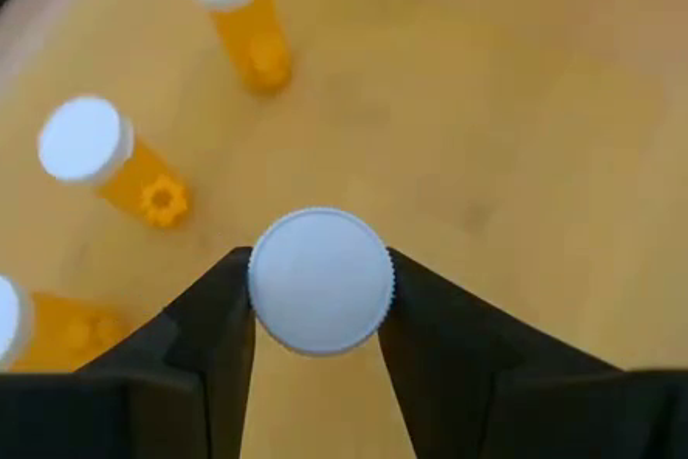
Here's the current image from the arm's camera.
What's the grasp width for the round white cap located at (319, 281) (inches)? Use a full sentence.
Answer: From the image, the width of the round white cap located at (319, 281) is estimated at 1.0 in.
